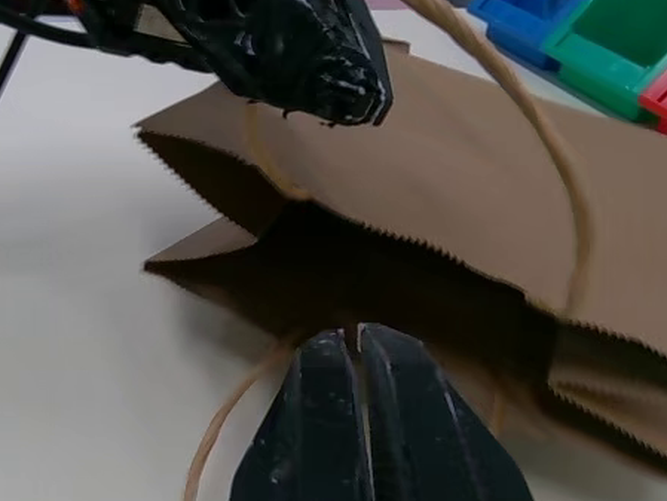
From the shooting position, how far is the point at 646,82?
1.624ft

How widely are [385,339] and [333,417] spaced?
21 mm

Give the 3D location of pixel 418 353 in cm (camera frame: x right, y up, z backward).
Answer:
(1.2, -1.5, -8.3)

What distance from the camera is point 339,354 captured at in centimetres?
8.2

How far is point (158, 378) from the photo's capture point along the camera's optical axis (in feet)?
0.69

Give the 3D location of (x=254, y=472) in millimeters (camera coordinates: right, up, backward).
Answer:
(-9, -25, -65)

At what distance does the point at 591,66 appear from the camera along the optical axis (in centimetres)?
54.4

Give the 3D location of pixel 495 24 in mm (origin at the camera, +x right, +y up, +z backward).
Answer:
(173, 242, -654)

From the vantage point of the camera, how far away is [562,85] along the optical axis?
581 mm

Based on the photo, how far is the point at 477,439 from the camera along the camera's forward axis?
0.07 meters

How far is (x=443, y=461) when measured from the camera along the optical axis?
64 mm

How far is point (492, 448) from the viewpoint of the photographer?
2.66 inches

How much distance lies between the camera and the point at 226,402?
207 millimetres
